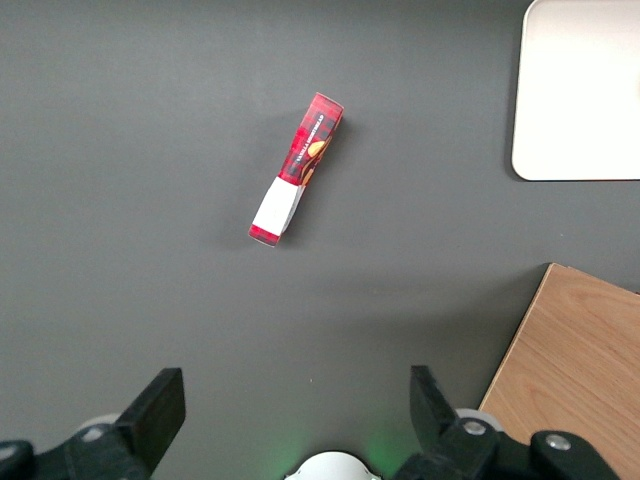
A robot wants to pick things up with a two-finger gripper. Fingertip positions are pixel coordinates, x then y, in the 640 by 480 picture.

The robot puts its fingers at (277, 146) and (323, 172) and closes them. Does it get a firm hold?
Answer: Yes

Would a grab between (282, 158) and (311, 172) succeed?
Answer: Yes

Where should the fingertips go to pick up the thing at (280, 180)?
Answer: [[276, 162], [310, 180]]

